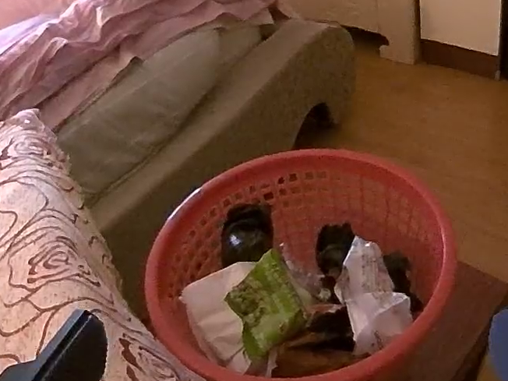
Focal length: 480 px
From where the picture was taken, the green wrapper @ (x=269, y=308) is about 30.4cm away.
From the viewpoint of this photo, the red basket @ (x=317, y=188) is 38.5cm away.
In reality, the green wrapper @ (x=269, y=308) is 4.1cm wide.
